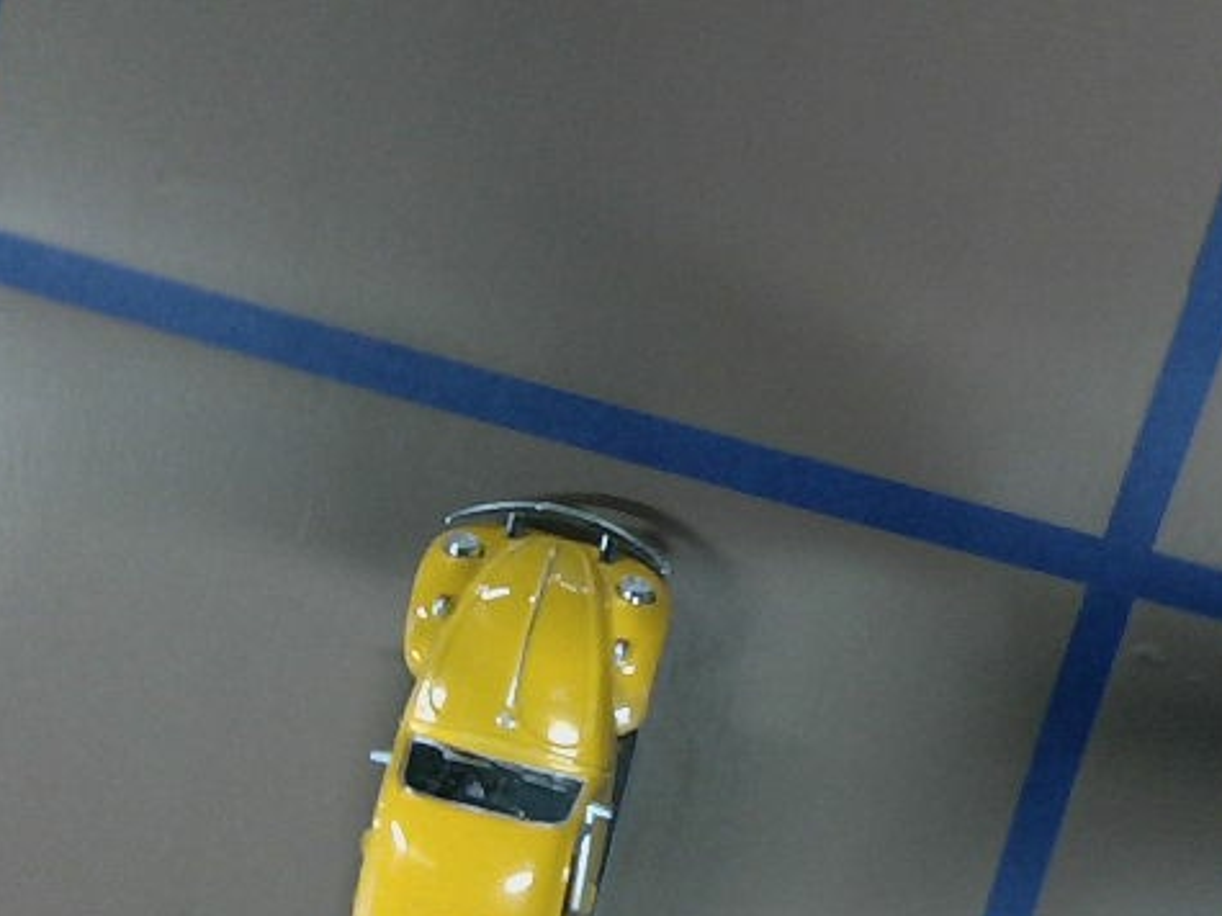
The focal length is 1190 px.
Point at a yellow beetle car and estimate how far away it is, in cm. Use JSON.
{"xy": [541, 600], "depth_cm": 21.7}
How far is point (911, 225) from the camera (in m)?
0.224
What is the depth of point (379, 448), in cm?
23.5
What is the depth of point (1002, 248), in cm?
22.5
